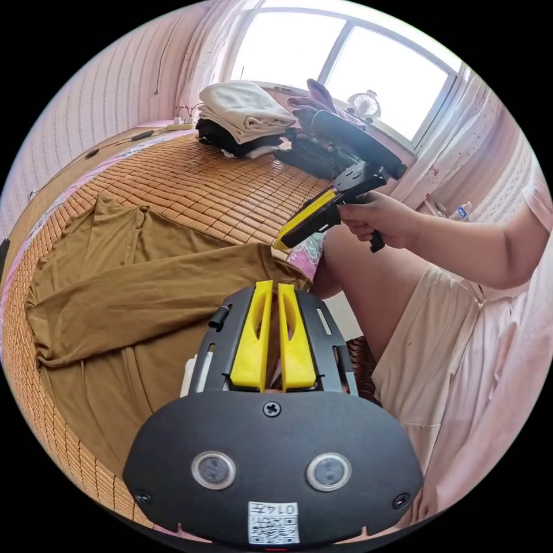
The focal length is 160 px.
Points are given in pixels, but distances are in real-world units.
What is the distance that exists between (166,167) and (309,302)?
65.9cm

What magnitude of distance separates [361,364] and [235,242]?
0.36 metres

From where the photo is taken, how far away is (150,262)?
0.23 m

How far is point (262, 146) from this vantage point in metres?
0.55

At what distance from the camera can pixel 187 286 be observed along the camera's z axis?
234 millimetres

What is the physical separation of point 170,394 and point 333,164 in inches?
32.45

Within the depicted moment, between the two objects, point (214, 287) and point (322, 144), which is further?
point (322, 144)

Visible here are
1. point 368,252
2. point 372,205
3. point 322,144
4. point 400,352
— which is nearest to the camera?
point 372,205

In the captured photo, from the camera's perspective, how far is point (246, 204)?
374 millimetres

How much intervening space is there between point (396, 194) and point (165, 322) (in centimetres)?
172.6

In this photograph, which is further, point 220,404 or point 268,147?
point 268,147

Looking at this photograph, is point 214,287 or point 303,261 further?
point 303,261

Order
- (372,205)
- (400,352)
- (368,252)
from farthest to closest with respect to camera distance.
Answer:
(368,252) → (400,352) → (372,205)

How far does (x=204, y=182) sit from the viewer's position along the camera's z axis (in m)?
0.39

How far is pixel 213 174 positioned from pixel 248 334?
0.53 meters

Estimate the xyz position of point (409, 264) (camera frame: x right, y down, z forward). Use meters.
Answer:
(0.248, -0.034, 0.247)

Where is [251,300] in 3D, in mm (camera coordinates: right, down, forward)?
(-17, 11, 100)

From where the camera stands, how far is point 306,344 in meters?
0.07

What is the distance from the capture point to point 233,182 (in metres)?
0.42

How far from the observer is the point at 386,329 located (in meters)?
0.25

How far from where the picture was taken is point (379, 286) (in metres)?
0.28

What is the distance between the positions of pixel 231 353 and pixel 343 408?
0.05m

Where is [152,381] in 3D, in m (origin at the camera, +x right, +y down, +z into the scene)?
(-0.170, 0.134, 0.154)
